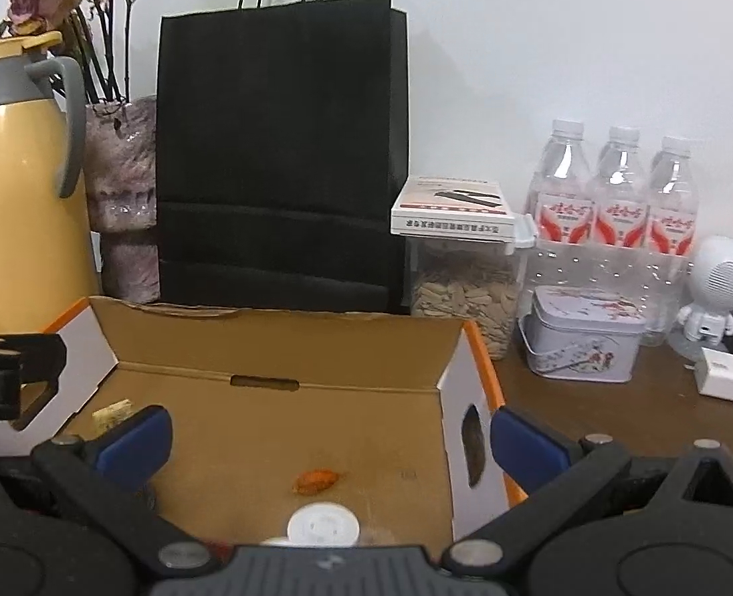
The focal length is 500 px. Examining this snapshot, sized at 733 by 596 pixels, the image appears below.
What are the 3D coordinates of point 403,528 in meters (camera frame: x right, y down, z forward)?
(0.024, 0.137, 0.277)

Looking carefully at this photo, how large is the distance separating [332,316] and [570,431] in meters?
0.211

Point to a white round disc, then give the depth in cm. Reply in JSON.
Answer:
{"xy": [324, 526], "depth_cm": 26.4}

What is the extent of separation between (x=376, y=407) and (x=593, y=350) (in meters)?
0.204

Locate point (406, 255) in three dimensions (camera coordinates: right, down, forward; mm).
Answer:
(37, -39, 465)

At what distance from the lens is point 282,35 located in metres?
0.410

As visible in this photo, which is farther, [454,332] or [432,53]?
[432,53]

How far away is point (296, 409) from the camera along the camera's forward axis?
38.4 centimetres

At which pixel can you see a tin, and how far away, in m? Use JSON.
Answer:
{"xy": [579, 335], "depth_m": 0.418}

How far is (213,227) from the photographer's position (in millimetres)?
490

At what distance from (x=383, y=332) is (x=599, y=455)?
0.307 metres

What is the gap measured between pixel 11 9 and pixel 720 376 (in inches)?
30.74

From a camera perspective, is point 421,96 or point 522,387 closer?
point 522,387

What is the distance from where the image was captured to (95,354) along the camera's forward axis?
386 millimetres

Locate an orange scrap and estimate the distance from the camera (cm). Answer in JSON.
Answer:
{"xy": [318, 481], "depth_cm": 30.0}

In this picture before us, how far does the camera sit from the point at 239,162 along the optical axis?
1.516ft

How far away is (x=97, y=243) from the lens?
55.6 centimetres

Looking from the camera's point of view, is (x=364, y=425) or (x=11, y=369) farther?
(x=364, y=425)

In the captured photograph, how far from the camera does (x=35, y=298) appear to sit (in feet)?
1.276

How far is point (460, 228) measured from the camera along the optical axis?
38.3cm

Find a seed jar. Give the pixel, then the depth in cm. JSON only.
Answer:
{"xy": [462, 295], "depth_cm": 44.7}
